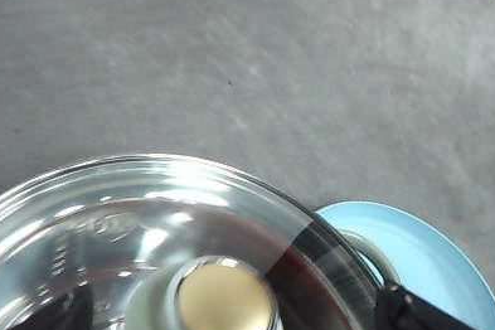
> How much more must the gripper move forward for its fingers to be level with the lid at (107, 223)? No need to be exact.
That'd be 181 mm.
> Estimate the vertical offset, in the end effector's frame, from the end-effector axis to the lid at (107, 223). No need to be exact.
It's 62 mm down in the gripper's frame.
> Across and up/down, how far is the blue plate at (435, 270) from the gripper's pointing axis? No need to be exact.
Shift 182 mm right and 184 mm down.
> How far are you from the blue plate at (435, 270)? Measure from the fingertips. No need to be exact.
It measures 435 mm.
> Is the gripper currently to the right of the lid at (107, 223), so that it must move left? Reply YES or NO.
YES
